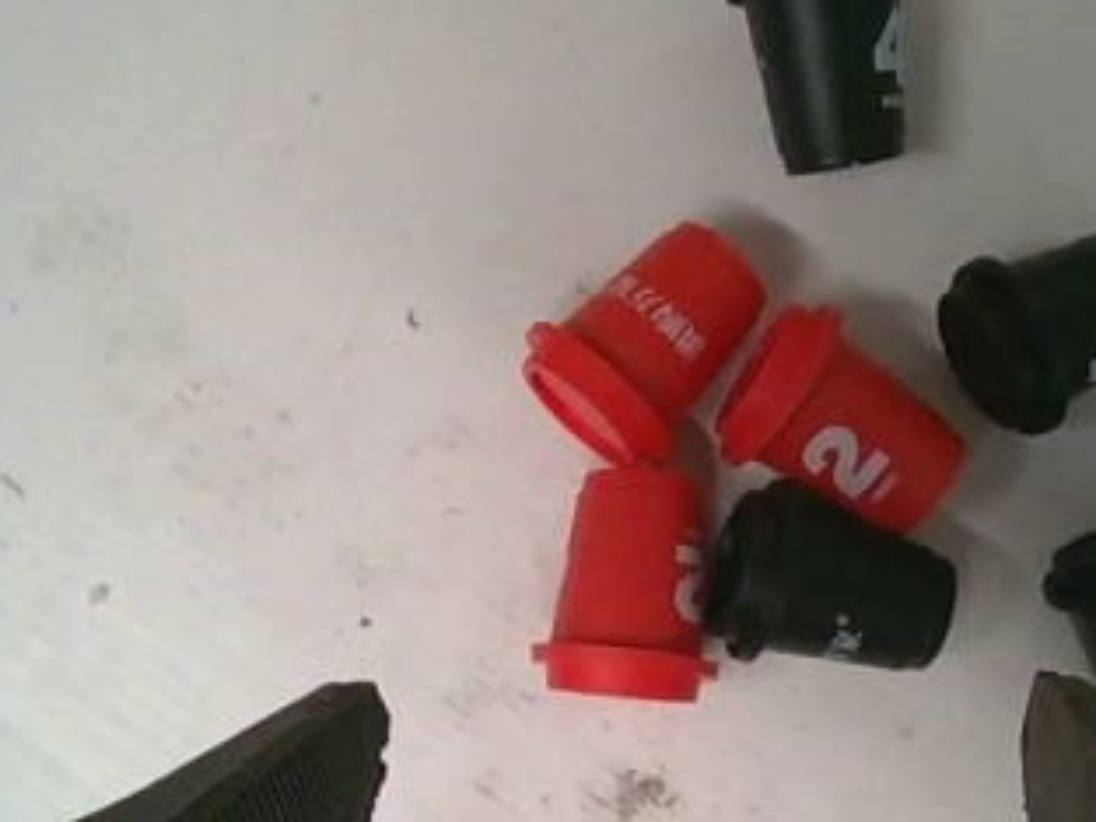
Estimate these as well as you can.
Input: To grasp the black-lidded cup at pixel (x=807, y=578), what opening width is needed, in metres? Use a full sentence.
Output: The width across the black-lidded cup at pixel (x=807, y=578) works out to 0.029 meters.
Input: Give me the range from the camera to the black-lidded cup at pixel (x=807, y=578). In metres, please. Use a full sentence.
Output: The depth of the black-lidded cup at pixel (x=807, y=578) is 0.256 meters.
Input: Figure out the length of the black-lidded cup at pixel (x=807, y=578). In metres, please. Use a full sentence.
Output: The longest visible dimension of the black-lidded cup at pixel (x=807, y=578) is 0.047 meters.
